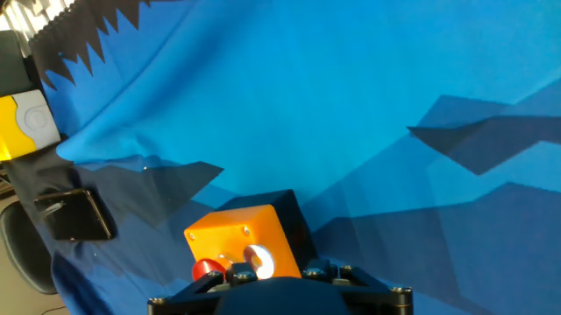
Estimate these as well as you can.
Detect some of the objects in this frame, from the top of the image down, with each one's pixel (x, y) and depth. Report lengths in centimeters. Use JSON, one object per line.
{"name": "black chair", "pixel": [14, 78], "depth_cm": 49.2}
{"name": "yellow and white device", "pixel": [27, 125], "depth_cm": 48.7}
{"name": "black smartphone", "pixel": [75, 214], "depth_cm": 55.4}
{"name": "black chair", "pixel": [25, 248], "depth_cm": 133.0}
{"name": "red ball", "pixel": [204, 266], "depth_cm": 30.8}

